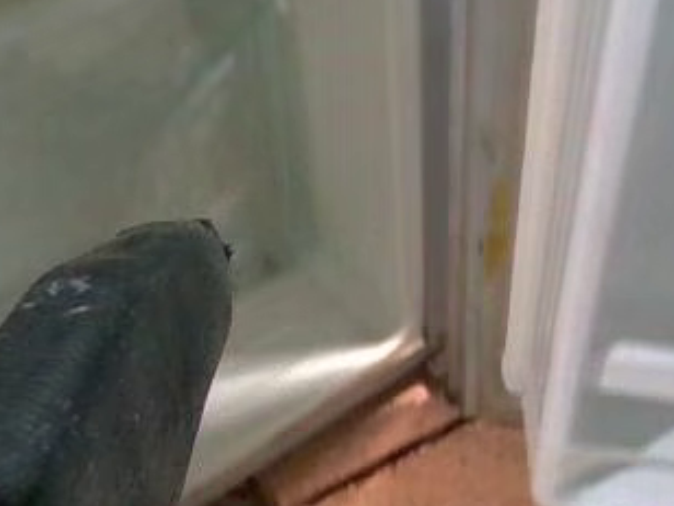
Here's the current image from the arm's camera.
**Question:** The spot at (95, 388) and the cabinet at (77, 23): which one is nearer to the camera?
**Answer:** I'd say the spot at (95, 388).

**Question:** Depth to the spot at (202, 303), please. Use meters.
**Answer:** It's 0.096 meters away.

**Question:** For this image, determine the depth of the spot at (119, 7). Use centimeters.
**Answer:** 38.3 centimeters.

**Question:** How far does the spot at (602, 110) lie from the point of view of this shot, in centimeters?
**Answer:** I'd estimate 22.7 centimeters.

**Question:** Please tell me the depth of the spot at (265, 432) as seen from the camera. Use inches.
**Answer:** Estimated at 19.7 inches.

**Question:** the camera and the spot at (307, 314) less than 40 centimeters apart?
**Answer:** no

